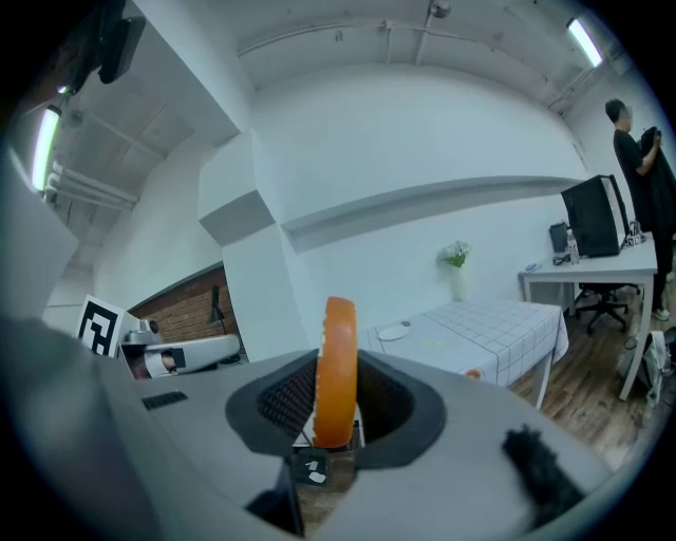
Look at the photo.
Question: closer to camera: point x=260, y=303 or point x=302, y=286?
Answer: point x=260, y=303

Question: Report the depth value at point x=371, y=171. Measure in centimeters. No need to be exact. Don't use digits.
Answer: seventy-nine centimetres

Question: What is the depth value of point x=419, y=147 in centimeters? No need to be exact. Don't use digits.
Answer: seventy-eight centimetres

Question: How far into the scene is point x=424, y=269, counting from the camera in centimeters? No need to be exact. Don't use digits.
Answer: ninety-one centimetres

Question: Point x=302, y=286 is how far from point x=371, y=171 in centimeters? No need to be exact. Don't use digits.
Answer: seventy-six centimetres

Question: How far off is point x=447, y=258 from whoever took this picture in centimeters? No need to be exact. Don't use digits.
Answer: eighty-four centimetres

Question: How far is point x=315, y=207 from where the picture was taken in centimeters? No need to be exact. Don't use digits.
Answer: eighty-one centimetres

